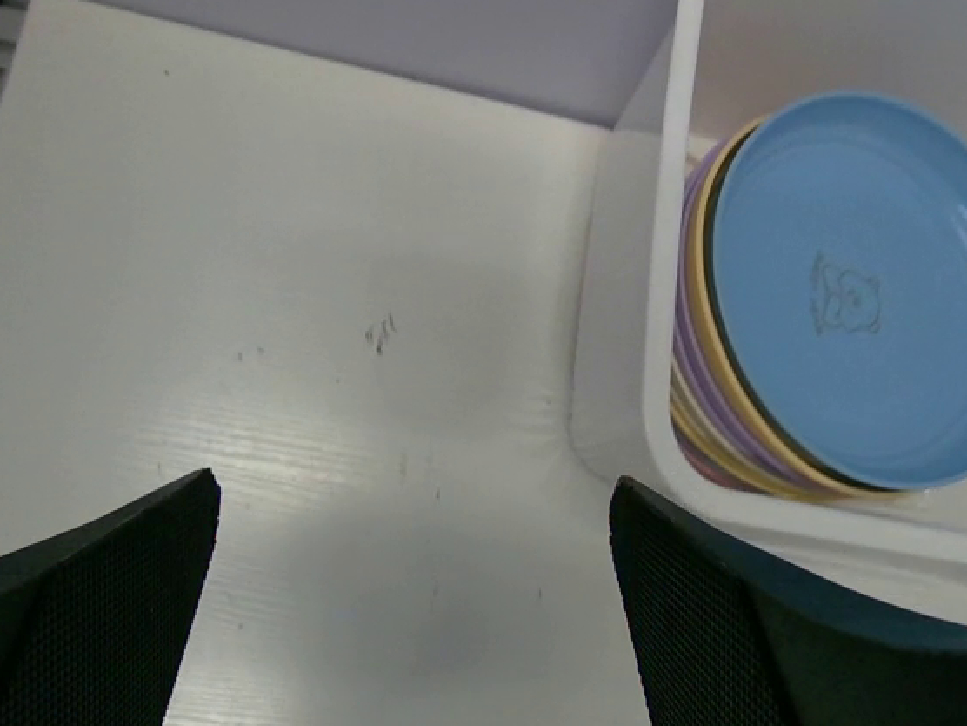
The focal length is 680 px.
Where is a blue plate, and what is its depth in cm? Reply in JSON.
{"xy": [854, 242], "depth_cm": 34.3}
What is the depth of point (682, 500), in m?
0.26
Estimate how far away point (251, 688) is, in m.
0.38
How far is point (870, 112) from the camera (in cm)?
33.8
